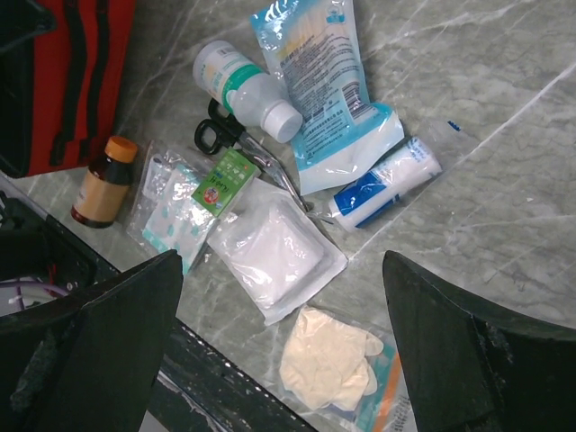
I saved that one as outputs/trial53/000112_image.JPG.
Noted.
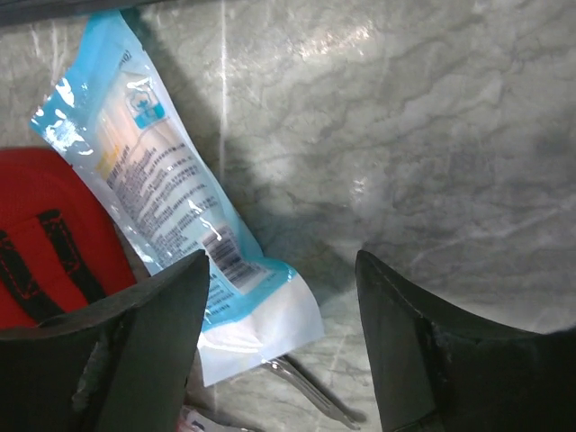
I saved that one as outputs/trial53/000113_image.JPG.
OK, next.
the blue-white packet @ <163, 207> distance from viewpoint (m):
0.16
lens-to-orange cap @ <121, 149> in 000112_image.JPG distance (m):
0.37
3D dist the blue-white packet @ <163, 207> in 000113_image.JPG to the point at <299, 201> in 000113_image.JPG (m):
0.06
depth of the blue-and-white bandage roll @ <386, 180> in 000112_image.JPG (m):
0.25
